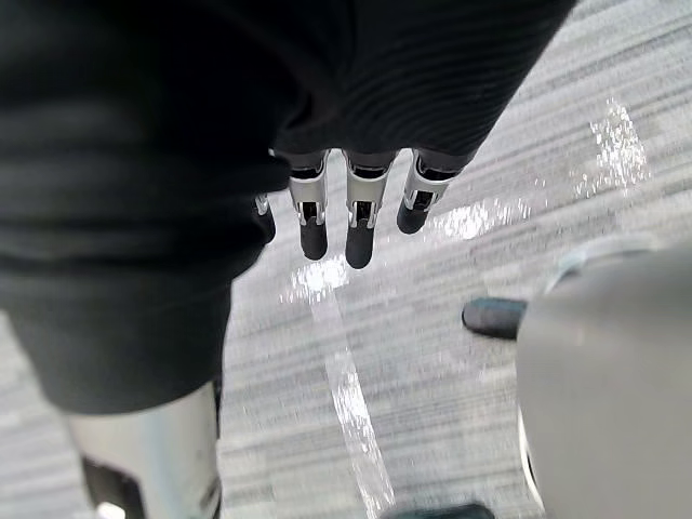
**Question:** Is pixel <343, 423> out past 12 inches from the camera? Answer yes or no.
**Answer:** yes

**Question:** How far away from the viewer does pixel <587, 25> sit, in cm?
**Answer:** 52.4

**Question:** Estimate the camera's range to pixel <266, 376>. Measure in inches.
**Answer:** 24.7

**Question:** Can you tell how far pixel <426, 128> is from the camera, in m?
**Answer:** 0.064

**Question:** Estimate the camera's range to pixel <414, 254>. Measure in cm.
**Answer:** 56.2

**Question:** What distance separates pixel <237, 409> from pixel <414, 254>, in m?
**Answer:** 0.451

